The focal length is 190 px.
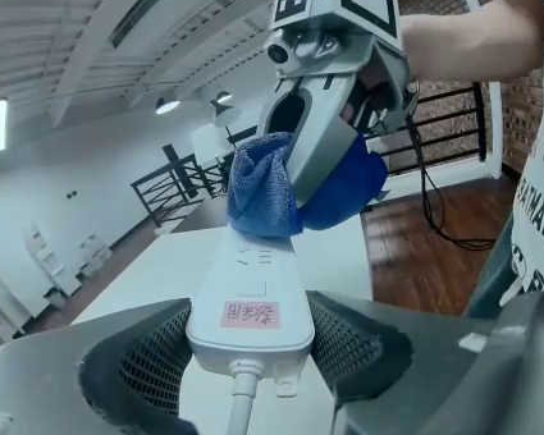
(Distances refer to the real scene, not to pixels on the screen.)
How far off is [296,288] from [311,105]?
11.7cm

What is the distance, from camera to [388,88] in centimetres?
11.1

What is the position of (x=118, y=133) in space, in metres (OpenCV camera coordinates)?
(-3.325, -1.785, 3.144)

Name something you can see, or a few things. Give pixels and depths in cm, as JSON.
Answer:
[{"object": "rigid power strip", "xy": [250, 292], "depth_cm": 10.7}]

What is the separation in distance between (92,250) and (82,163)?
67.30 inches

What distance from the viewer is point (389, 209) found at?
1.518m

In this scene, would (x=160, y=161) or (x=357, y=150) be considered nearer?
(x=357, y=150)

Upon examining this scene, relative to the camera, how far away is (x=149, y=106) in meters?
3.772

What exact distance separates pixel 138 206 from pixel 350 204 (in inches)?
177.76

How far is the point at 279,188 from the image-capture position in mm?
125

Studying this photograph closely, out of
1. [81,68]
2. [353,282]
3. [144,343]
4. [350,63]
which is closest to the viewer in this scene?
[144,343]

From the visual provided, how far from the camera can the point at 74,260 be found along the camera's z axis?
2339 mm

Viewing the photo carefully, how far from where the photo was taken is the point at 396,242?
1.236 meters

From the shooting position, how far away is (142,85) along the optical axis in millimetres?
2973

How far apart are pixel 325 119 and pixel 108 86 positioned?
4.622 meters

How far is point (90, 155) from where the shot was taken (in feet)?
8.699

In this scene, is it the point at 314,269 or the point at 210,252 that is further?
the point at 210,252

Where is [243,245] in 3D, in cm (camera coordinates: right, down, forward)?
(-2.0, 2.0, 13.8)
